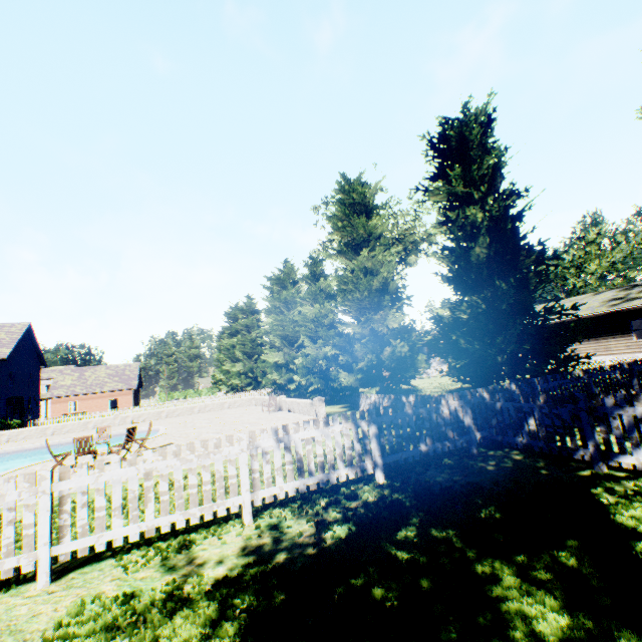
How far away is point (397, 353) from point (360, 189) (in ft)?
29.9

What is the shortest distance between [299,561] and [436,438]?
4315 mm

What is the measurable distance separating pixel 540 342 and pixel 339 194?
1216 cm

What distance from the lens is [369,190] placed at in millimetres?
18109

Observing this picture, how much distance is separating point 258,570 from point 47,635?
2145 millimetres

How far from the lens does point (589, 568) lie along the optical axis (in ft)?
10.7

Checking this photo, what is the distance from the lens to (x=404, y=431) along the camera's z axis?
6.95m

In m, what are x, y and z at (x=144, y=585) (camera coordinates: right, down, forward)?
(-2.17, 3.26, 3.96)

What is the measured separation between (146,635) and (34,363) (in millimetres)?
46157

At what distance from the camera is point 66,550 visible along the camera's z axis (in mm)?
4363

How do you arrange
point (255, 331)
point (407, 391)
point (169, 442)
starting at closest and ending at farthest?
point (169, 442) → point (407, 391) → point (255, 331)

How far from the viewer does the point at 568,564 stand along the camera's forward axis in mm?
3342

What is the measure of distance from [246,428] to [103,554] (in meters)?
10.8

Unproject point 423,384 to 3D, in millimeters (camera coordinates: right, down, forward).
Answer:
(9970, 6176, 31125)

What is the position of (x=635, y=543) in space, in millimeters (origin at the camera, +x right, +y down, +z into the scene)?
(3446, 2435, 3518)

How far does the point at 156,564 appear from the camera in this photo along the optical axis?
4406 mm

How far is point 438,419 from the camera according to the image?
7.38 meters

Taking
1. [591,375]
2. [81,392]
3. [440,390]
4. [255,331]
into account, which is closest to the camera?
[591,375]

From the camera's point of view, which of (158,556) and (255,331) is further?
(255,331)

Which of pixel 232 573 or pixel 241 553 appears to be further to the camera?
pixel 241 553

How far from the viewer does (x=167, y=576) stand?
13.4ft

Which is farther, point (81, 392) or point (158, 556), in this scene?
point (81, 392)

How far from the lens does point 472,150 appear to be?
12.4 metres
